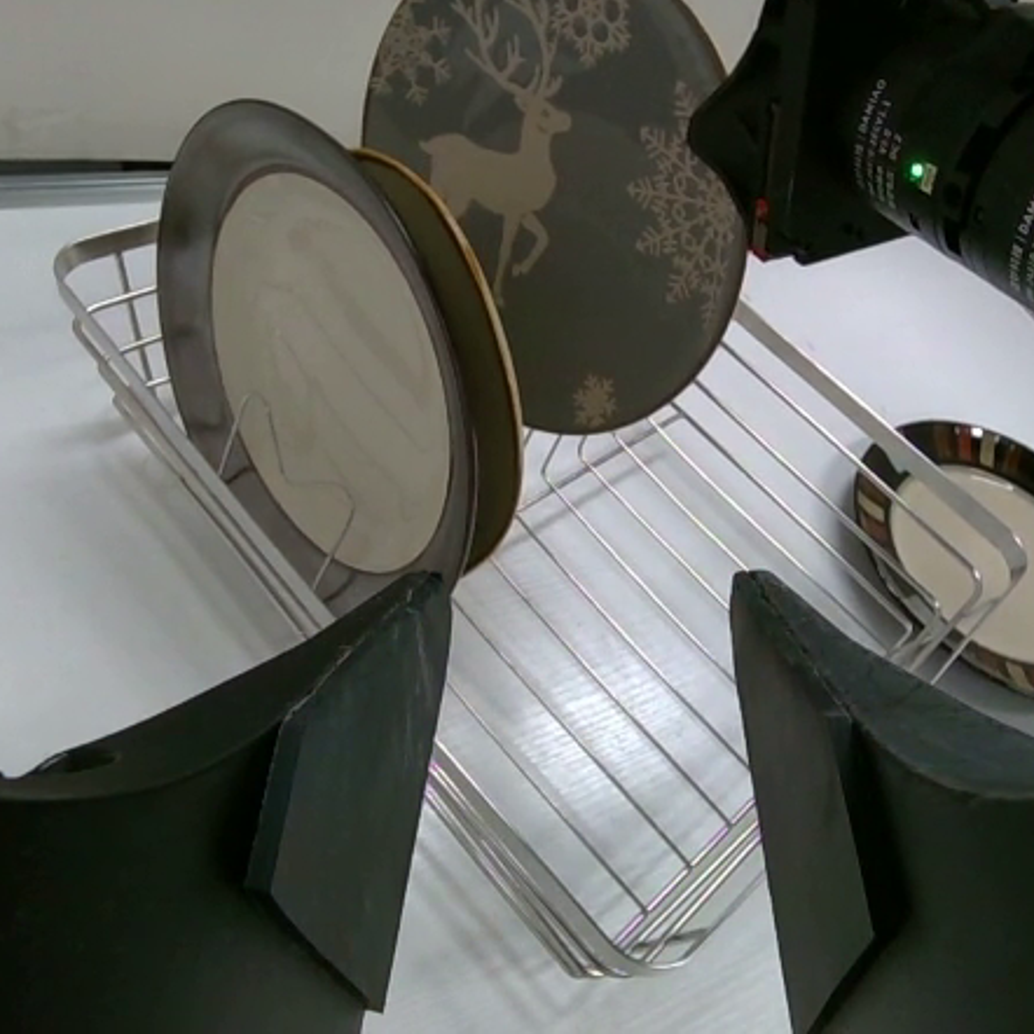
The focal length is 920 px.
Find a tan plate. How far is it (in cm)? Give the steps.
Location: (452, 267)
Endpoints: (408, 169), (508, 530)
Apparent span = √((508 - 408)² + (530 - 169)²) = 375 px
Actual span ≈ 14.3 cm
Distance from the camera = focal length × actual span / apparent span = 920 × 14.3 / 375 = 35.1 cm
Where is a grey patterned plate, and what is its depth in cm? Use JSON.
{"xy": [305, 338], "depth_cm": 37.7}
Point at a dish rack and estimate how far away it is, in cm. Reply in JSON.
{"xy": [586, 777], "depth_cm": 43.4}
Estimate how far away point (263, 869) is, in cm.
7.4
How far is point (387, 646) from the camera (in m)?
0.11
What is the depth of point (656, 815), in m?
0.43
